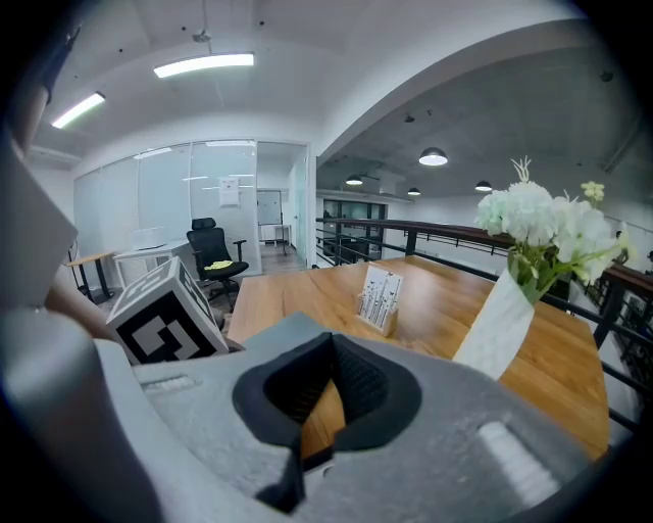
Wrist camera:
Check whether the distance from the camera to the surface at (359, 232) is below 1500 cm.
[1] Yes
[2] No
[1] Yes
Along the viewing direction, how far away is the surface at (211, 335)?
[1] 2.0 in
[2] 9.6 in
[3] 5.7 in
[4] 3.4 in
[4] 3.4 in
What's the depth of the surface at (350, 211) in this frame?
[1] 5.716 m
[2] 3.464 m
[1] 5.716 m
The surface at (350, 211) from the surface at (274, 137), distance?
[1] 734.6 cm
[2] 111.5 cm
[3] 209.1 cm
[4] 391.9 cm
[4] 391.9 cm
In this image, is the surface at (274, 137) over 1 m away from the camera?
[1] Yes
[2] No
[1] Yes
